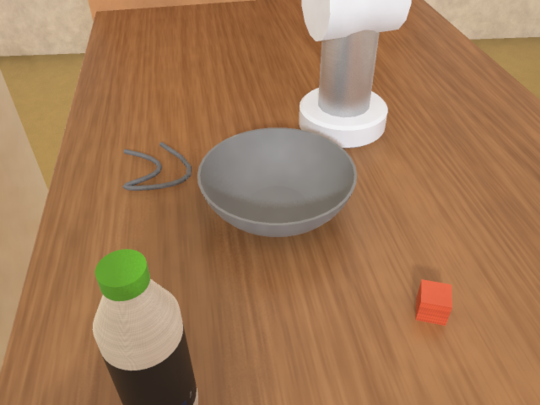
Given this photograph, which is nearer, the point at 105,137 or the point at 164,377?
the point at 164,377

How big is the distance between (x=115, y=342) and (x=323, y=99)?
0.456m

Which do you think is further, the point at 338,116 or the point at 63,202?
the point at 338,116

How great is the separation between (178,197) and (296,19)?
0.583 m

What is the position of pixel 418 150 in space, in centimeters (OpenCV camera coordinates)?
(19.9, -6.9, 66.5)

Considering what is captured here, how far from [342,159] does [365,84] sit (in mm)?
129

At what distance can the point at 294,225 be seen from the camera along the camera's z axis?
484 mm

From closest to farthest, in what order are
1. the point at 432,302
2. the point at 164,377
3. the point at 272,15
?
1. the point at 164,377
2. the point at 432,302
3. the point at 272,15

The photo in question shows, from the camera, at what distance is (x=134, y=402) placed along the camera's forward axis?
346 millimetres

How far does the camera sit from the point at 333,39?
60.4cm

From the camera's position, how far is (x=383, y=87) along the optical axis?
2.620 ft

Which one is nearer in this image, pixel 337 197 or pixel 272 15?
pixel 337 197

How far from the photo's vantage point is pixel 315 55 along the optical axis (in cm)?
89.1

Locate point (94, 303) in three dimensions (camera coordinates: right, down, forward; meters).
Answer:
(-0.170, 0.097, 0.480)

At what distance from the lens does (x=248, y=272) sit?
507 millimetres

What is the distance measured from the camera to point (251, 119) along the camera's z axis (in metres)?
0.730

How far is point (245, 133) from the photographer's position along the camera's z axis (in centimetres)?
60.3

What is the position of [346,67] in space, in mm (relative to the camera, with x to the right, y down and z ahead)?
(95, -167, 618)

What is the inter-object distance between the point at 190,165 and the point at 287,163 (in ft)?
0.411

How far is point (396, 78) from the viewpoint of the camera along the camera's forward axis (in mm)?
820

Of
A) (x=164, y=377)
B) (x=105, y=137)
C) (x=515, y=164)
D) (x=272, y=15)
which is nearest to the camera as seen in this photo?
(x=164, y=377)

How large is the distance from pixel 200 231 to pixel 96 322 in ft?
0.802

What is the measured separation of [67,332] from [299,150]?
12.92 inches
